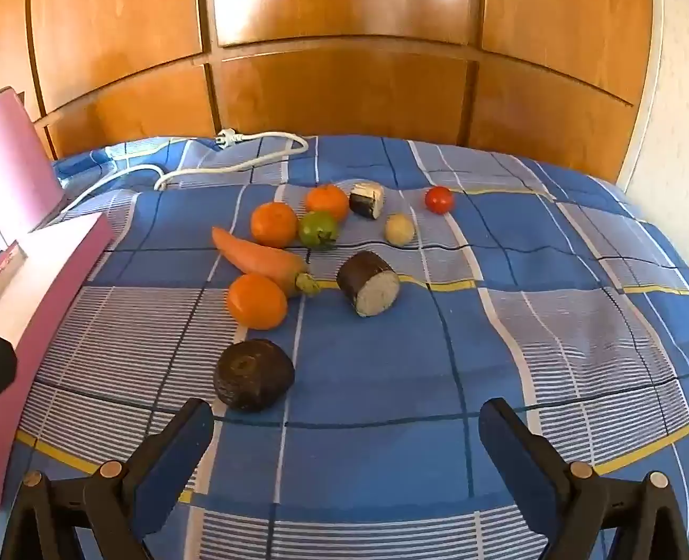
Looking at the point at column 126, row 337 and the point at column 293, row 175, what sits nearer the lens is the point at column 126, row 337.
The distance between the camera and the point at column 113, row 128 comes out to 0.414 m.
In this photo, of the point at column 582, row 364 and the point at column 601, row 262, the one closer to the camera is the point at column 582, row 364.
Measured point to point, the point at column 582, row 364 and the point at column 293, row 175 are 0.335 m apart.
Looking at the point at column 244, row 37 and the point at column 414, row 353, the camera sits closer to the point at column 414, row 353.
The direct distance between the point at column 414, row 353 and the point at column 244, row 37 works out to 0.462 m.
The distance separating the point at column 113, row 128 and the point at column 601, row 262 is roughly 0.726 m.
